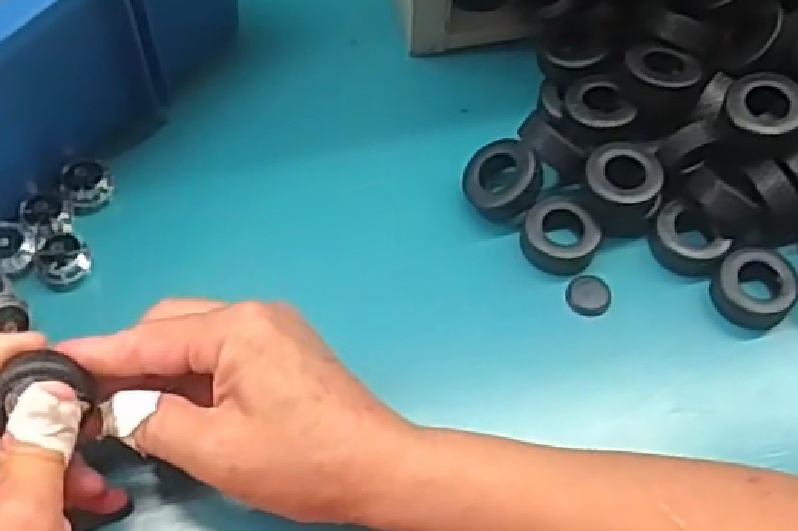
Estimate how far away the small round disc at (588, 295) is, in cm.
41.6
